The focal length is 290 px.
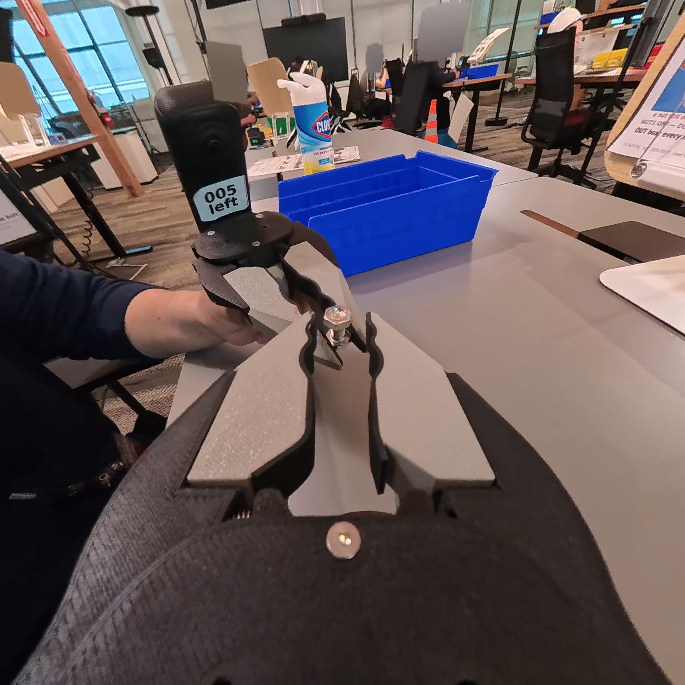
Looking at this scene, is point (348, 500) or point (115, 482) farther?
point (115, 482)

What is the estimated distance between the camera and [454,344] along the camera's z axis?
0.31 meters

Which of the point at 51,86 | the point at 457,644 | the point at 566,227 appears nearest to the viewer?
the point at 457,644

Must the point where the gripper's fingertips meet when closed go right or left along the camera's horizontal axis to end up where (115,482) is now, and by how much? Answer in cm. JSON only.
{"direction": "left", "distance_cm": 23.1}

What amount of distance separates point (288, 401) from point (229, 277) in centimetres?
13.6

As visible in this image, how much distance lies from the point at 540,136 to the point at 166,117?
3112 millimetres

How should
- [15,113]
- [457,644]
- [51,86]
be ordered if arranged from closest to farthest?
[457,644] → [15,113] → [51,86]

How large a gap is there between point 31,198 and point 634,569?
2300mm

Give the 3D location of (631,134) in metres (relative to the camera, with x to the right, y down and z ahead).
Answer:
(0.289, -0.208, 0.287)

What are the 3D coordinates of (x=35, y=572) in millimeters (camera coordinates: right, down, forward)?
(-234, 175, 218)

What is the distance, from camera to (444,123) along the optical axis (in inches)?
140.77

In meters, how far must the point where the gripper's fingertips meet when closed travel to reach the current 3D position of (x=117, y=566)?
0.12

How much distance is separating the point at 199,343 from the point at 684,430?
0.45 metres

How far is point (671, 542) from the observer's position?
0.17 metres

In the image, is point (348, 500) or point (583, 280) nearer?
point (348, 500)

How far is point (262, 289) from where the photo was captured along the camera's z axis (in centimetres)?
18.0

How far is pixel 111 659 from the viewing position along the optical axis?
38 millimetres

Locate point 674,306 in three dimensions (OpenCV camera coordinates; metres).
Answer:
(0.354, -0.039, 0.306)

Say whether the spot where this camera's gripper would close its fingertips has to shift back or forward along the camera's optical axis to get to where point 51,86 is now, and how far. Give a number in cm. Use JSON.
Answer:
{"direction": "forward", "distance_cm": 391.1}

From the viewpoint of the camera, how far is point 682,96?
0.25 metres

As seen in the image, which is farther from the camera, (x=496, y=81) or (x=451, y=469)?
(x=496, y=81)

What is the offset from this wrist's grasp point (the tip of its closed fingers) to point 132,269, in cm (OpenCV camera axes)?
(-179.3, -60.8, 229.8)

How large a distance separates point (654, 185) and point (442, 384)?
340mm

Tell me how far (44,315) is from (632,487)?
1.862 ft

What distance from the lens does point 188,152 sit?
0.17 metres

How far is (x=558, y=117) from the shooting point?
2089mm

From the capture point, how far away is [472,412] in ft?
0.26
